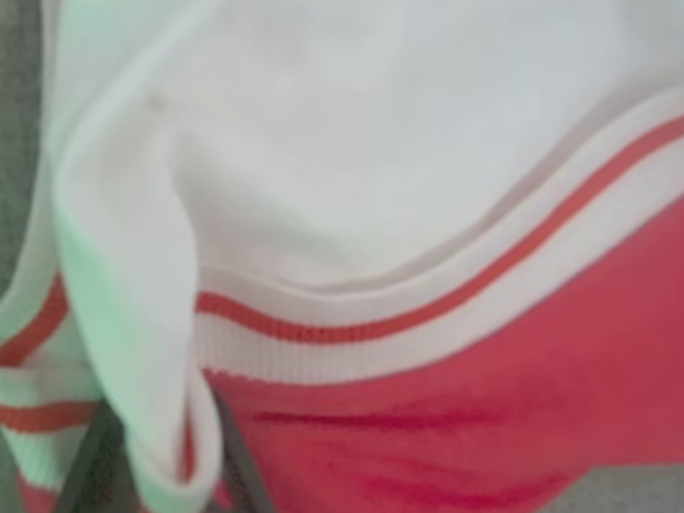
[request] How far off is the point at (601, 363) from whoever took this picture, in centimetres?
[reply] 14.4 centimetres
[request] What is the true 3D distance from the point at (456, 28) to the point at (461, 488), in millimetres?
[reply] 71 millimetres
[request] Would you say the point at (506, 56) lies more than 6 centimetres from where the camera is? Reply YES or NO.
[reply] YES
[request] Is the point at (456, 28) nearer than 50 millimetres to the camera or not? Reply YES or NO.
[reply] NO
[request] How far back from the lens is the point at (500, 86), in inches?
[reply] 4.9 inches
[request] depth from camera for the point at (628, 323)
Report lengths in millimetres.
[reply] 148 millimetres
